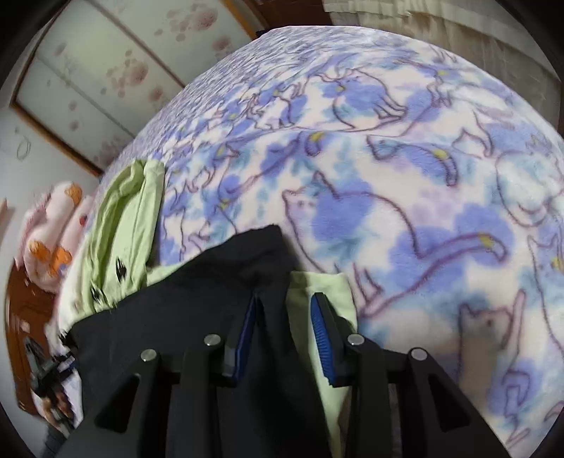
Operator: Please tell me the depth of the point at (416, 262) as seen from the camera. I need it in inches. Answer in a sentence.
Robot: It's about 3.8 inches away.
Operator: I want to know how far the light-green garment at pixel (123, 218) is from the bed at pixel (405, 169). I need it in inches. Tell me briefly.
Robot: Best guess: 16.1 inches.
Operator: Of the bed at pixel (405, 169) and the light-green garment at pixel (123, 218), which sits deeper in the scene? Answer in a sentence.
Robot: That's the light-green garment.
